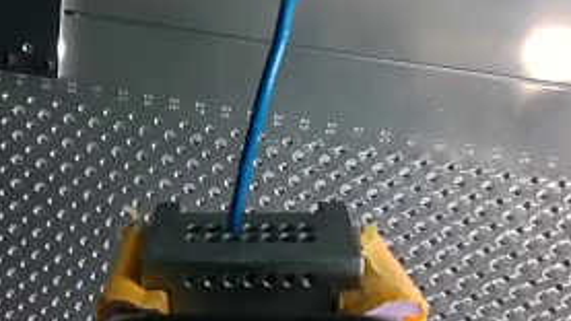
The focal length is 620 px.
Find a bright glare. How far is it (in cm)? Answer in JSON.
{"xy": [565, 54], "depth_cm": 42.9}
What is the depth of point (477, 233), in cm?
47.3
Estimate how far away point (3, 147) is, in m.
0.494
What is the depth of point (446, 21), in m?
0.432
